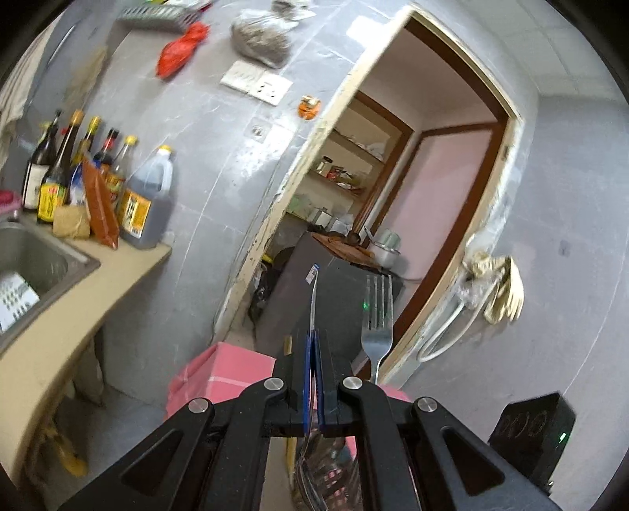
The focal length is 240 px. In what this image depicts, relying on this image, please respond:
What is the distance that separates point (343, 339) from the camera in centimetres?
129.1

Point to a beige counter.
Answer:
(79,307)

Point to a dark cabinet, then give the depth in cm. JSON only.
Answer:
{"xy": [342, 291], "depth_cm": 116.7}

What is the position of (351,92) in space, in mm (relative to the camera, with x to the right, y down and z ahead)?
(114, -511, 537)

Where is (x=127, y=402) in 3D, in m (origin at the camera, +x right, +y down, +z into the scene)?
(-0.778, 0.547, 0.690)

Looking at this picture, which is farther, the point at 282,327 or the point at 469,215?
the point at 282,327

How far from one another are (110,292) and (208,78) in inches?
22.08

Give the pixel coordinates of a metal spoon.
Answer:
(313,299)

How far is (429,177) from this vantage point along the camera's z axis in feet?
4.672

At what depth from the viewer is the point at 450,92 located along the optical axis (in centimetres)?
118.4

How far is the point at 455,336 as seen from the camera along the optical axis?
81.4 cm

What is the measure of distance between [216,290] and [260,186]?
1.042ft

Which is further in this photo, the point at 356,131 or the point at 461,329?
the point at 356,131

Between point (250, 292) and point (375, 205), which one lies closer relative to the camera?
point (250, 292)

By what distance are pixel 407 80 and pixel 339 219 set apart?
1358mm

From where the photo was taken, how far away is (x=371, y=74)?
4.842 ft

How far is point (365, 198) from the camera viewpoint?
6.356ft

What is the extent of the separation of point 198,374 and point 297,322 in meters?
0.814

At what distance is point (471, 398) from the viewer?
25.63 inches

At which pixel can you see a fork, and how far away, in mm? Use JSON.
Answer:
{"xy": [376, 315], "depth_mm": 176}

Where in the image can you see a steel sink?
[47,256]

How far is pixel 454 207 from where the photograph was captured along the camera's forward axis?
1.129 metres
